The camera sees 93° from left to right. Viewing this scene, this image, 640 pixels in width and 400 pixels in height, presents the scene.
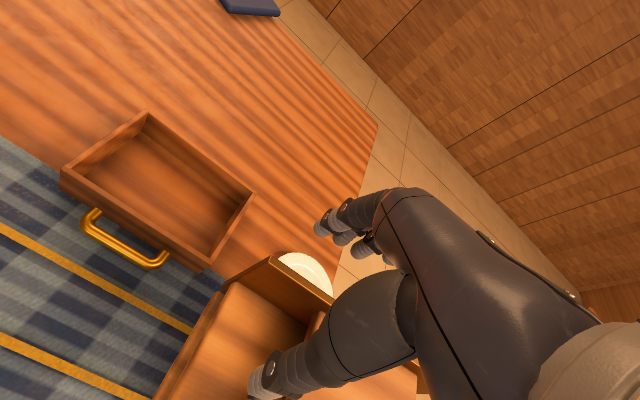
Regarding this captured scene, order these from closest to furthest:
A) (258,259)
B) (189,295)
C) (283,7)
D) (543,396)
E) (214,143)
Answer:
(543,396) < (189,295) < (258,259) < (214,143) < (283,7)

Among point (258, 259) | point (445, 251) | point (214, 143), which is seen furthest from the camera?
point (214, 143)

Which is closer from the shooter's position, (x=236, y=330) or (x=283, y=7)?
(x=236, y=330)

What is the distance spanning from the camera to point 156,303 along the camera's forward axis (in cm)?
42.0

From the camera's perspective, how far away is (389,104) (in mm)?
3143

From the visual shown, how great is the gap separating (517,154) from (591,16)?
1.38 meters

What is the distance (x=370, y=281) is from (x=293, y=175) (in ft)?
2.04

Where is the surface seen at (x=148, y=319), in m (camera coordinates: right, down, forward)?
(-0.231, 0.161, 0.407)

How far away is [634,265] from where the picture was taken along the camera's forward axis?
4.01 metres

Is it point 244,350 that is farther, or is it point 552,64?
point 552,64

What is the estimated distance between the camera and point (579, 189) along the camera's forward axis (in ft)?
11.49

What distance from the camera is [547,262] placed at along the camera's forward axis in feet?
14.02

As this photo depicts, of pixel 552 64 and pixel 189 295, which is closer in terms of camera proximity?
pixel 189 295

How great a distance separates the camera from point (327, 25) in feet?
9.87

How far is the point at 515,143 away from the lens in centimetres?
334.9

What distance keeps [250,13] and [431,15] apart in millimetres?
2538

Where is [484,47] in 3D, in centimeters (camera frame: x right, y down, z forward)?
(153.4, -142.2, 281.6)

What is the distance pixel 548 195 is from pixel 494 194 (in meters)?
0.57

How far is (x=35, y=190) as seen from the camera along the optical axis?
1.276 feet

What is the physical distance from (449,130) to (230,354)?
144.30 inches

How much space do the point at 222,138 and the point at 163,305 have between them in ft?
1.12

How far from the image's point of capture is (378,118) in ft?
9.34

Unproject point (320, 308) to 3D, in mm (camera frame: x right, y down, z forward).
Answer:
(1, 113, 314)
